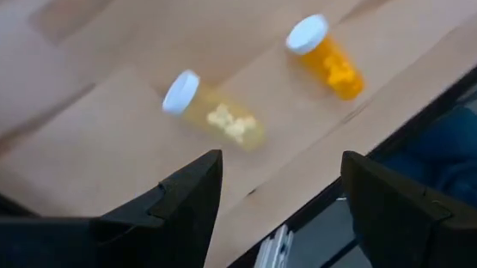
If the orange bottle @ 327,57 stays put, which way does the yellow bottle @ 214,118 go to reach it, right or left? Right.
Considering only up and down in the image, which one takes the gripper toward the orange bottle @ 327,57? Up.
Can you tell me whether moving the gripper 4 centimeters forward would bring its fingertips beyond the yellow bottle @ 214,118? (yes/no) No.
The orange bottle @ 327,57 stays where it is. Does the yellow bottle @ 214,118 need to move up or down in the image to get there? Up.
